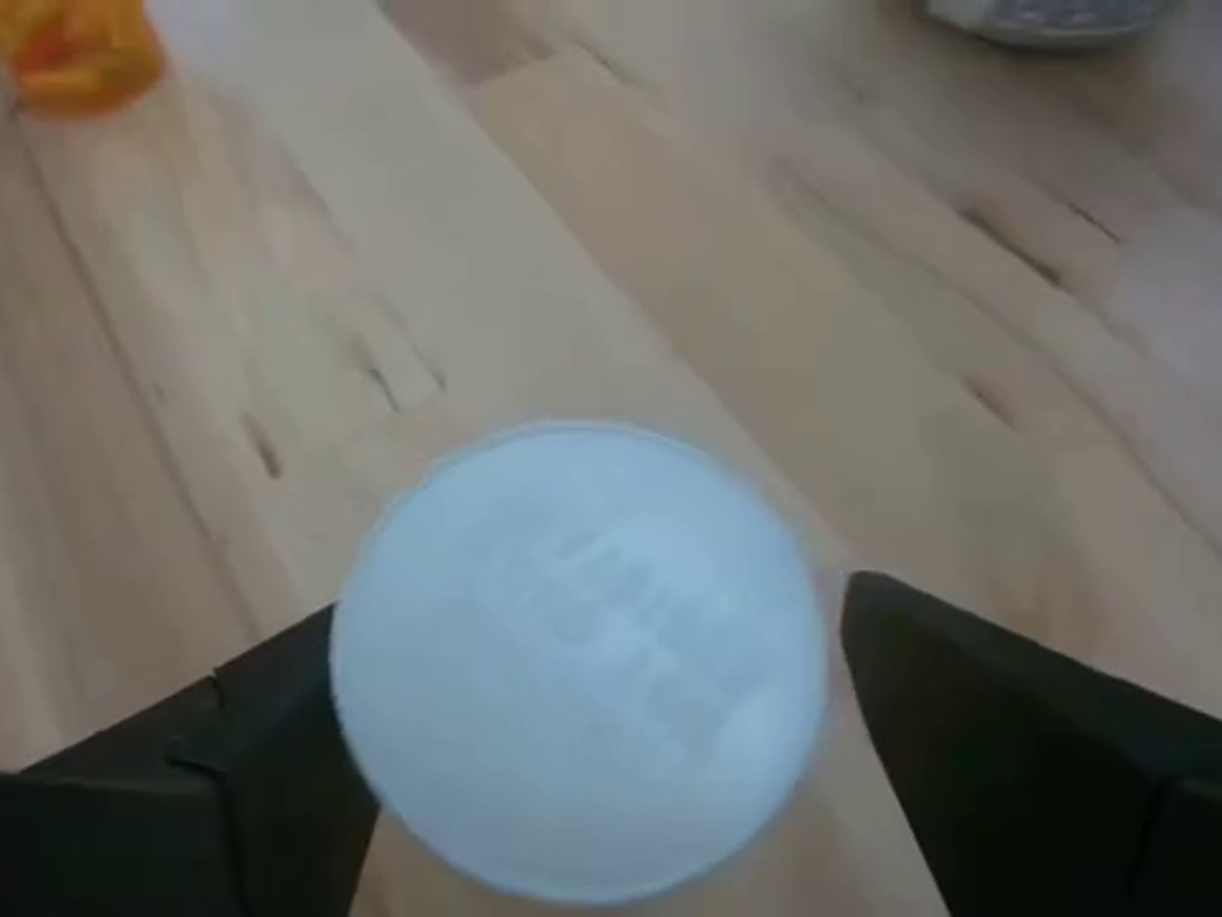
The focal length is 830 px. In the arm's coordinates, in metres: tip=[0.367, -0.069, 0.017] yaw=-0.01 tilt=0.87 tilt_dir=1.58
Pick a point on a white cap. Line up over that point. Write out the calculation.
White cap: at (584, 655)
Where the gripper would land: (635, 607)
Error right in the image: about -0.008 m
Error up in the image: about -0.016 m
Image right, in the arm's axes = (cos(yaw), sin(yaw)) = (cos(-0.01), sin(-0.01)) = (1.000, -0.010)
Image up, in the arm's axes = (-sin(yaw), cos(yaw)) = (0.010, 1.000)
Move = error right * image right + error up * image up = -0.008 * (1.000, -0.010) + (-0.016) * (0.010, 1.000) = (-0.008, -0.016) m
Target = tip + move = (0.367, -0.069) + (-0.008, -0.016) = (0.359, -0.085) m
Distance to move = sqrt((-0.008)^2 + (-0.016)^2) = 0.018 m
Already lined up (within 0.02 m)? 0.018 < 0.02, so yes
